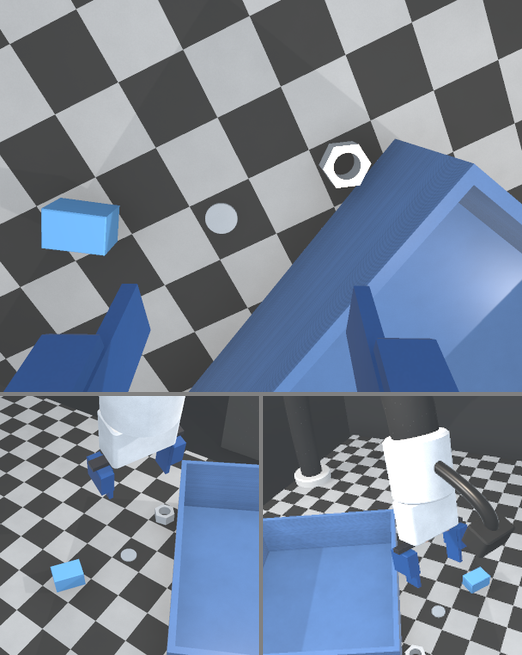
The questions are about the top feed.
the block near (79, 226) L/R of the gripper ... Left.
Euclidean distance to the nut near (355, 170) from fingertips ... 12.8 cm.
lateral move to align with the coin near (220, 218) ... Left 2.6 cm.
